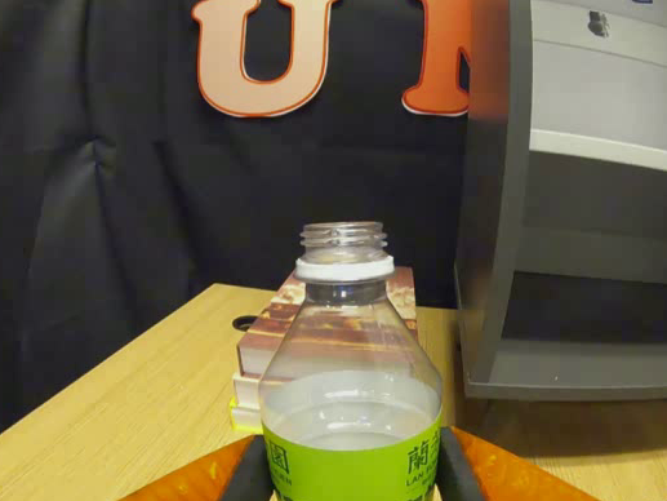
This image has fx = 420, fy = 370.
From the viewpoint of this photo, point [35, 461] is 12 in away.
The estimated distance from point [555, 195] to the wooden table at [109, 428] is 25 in.
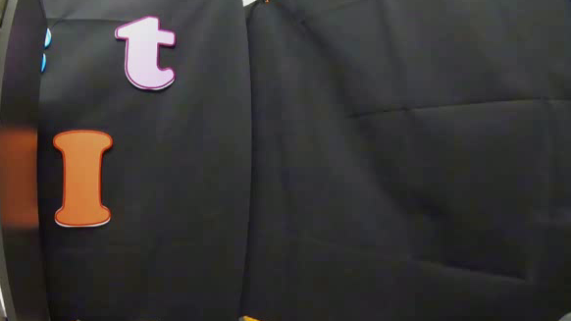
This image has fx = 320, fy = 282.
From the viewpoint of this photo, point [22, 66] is 14 in away.
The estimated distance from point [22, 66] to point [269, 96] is 32 in.
